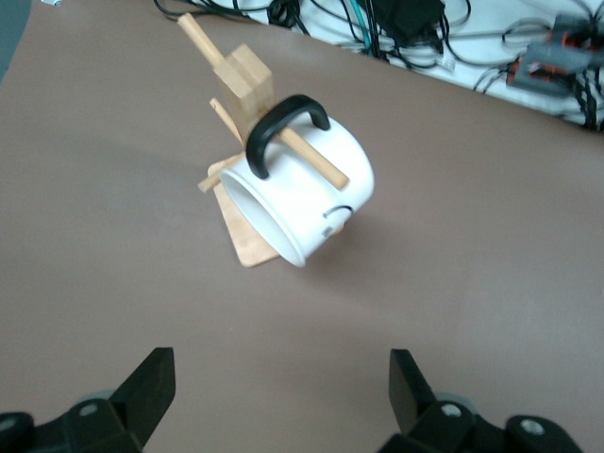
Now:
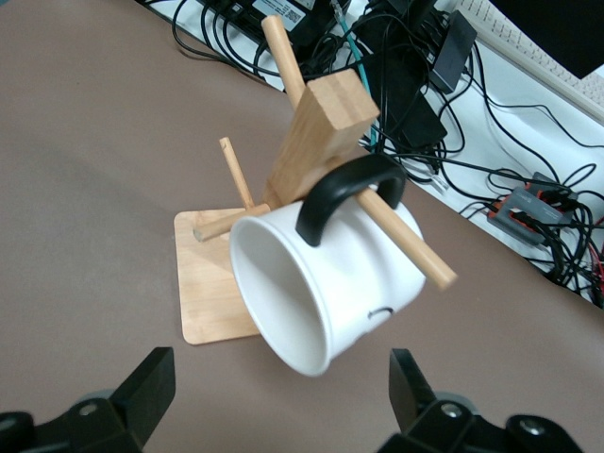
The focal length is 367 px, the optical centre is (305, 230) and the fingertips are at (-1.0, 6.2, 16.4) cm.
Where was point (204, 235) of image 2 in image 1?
[205, 188]
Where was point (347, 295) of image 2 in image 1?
[299, 207]
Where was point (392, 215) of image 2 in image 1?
[301, 144]
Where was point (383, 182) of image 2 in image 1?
[309, 114]
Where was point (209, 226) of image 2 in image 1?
[208, 179]
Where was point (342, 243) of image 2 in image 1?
[286, 169]
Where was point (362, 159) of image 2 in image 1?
[280, 105]
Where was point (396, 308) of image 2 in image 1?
[355, 204]
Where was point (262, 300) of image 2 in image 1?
[266, 224]
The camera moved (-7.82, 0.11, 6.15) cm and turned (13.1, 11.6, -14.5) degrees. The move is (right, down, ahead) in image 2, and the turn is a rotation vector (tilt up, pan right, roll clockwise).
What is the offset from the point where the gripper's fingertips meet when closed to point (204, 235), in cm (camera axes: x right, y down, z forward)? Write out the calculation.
In image 1: (205, 188)
Lens distortion: small
Corrected for the turn = (205, 188) rotated by (-13.1, -11.6, 14.5) degrees = (125, 236)
Disparity in x = 125 - 204 = -79 px
Pixels from centre = 125 - 305 = -180 px
Depth = (focal length * move right - pixels from centre * move ahead) / disparity = (367 * (-7.82) - (-180) * 6.15) / (-79) = (-2869.94 - (-1107)) / (-79) = -1762.94 / (-79) = 22.3 cm
Right of the camera = (x - centre x) * depth / focal length = (204 - 305) * 22.3 / 367 = -6.1 cm
Down from the camera = (y - centre y) * depth / focal length = (235 - 230) * 22.3 / 367 = 0.3 cm
From the fingertips = (right, down, depth) - fingertips = (-6.1, 0.3, 22.3) - (-1.0, 6.2, 16.4) = (-5.1, -5.9, 5.9) cm
Would closing now pinch that exact spot? no
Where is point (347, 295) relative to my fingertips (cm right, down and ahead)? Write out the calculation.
In image 1: (299, 207)
Lens distortion: small
Corrected for the turn = (299, 207) rotated by (-13.1, -11.6, 14.5) degrees = (219, 281)
Disparity in x = 219 - 347 = -128 px
Pixels from centre = 219 - 305 = -86 px
Depth = (focal length * move right - pixels from centre * move ahead) / disparity = (367 * (-7.82) - (-86) * 6.15) / (-128) = (-2869.94 - (-528.9)) / (-128) = -2341.04 / (-128) = 18.3 cm
Right of the camera = (x - centre x) * depth / focal length = (347 - 305) * 18.3 / 367 = 2.1 cm
Down from the camera = (y - centre y) * depth / focal length = (295 - 230) * 18.3 / 367 = 3.2 cm
From the fingertips = (right, down, depth) - fingertips = (2.1, 3.2, 18.3) - (-1.0, 6.2, 16.4) = (3.1, -3.0, 1.9) cm
Would closing now pinch that exact spot? no
